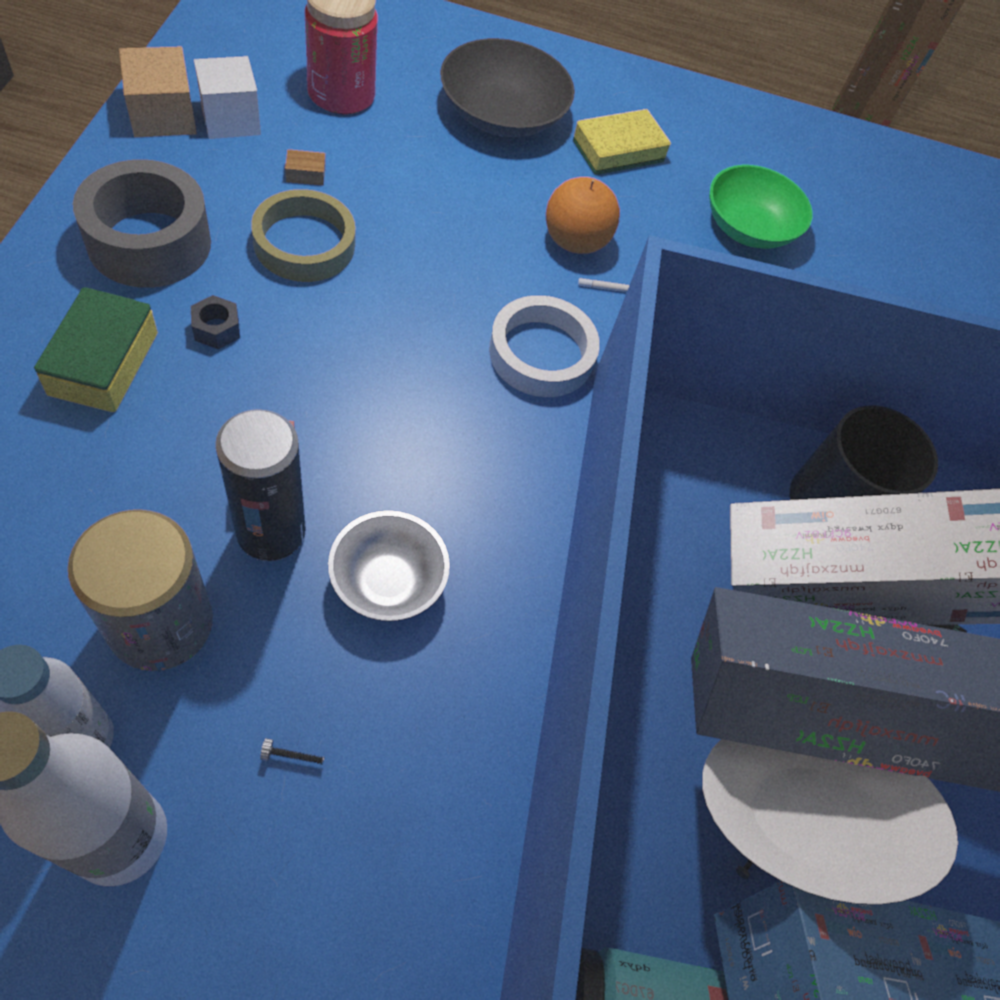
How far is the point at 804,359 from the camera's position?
0.757m

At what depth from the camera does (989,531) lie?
0.606 metres

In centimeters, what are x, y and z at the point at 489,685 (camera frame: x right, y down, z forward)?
(-0.8, 13.8, 67.1)

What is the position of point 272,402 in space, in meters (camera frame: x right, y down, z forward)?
(-0.193, -0.083, 0.765)

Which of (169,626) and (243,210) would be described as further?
(243,210)

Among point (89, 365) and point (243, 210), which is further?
point (243, 210)

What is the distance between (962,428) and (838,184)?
368 mm

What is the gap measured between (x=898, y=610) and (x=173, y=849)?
0.519 metres

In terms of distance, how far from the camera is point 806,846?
0.524 meters

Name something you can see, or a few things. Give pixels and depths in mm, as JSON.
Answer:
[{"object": "can", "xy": [263, 483], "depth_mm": 589}]

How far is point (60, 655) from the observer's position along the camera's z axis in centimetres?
63.6

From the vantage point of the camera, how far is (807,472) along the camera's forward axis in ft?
2.501

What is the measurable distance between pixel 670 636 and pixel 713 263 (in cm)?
28.9

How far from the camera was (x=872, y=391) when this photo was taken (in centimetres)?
77.6

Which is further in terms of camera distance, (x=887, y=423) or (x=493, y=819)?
(x=887, y=423)

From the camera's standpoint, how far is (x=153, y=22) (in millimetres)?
2194

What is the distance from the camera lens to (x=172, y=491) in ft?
2.331

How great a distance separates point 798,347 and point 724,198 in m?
0.292
